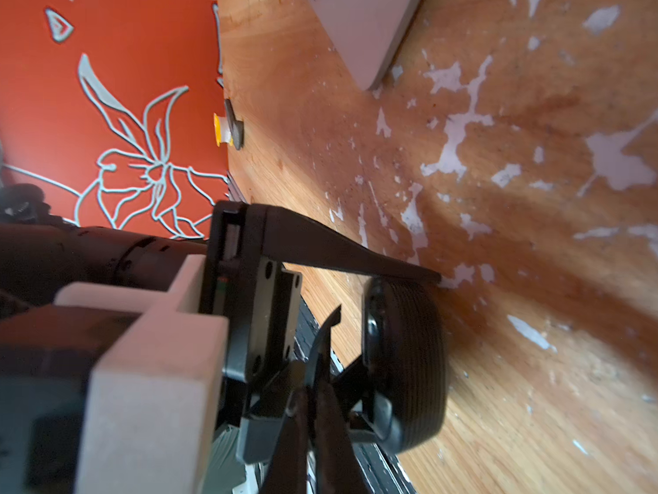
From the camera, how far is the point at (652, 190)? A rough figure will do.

8 centimeters.

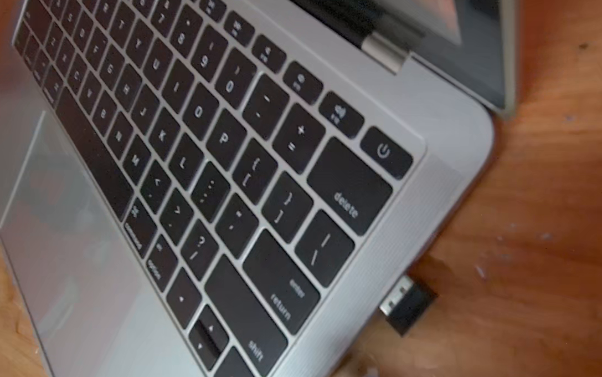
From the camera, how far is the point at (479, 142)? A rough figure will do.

9 centimeters.

